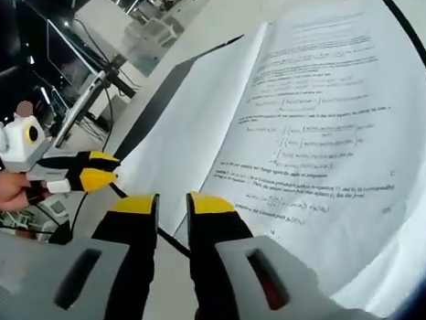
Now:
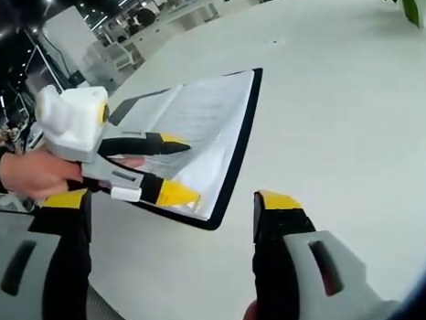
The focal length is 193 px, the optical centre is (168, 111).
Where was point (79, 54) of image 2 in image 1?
[117, 37]
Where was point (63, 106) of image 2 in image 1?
moved
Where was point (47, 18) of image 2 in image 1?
[76, 9]
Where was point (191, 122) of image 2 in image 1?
[329, 74]
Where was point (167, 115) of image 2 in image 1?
[264, 68]
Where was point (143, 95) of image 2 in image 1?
[200, 54]
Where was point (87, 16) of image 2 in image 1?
[118, 1]
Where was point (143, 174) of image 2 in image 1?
moved
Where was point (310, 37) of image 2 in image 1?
out of view
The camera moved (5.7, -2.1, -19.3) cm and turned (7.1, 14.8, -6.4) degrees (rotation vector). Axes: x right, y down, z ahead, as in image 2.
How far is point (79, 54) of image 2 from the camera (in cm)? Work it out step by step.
Match in image 1: (117, 37)
Lens distortion: too large to triangulate
Estimated depth ≈ 415.2 cm
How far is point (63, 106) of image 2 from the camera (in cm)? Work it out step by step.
Match in image 1: it moved, so can't triangulate
Estimated depth ≈ 16.2 cm
